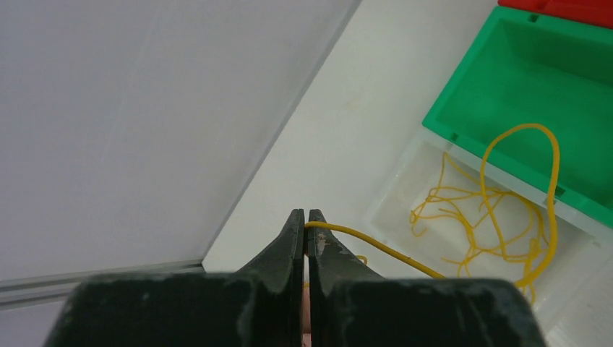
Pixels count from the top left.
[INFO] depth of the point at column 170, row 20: 36.4 centimetres
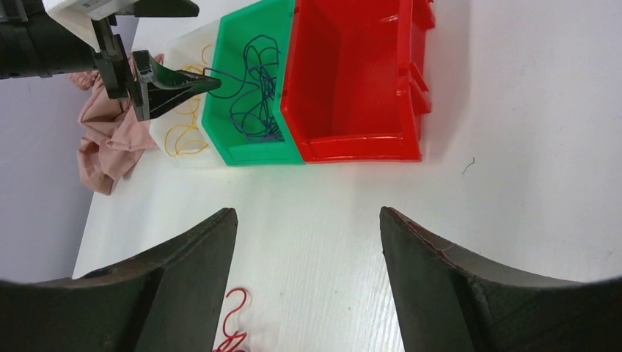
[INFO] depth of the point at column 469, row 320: 6.5 centimetres
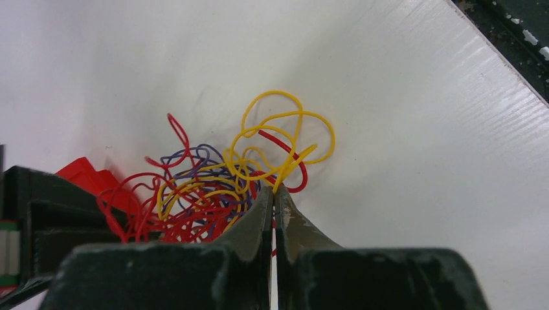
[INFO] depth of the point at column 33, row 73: 36.2 centimetres
